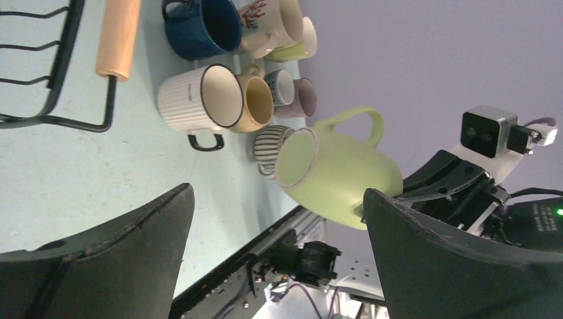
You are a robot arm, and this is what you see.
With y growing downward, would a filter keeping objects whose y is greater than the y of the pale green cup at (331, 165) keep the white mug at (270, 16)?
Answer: no
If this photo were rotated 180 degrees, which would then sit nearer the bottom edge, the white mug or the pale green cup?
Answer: the white mug
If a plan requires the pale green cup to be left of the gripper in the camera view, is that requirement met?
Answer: no
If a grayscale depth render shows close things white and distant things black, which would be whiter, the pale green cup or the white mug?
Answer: the pale green cup
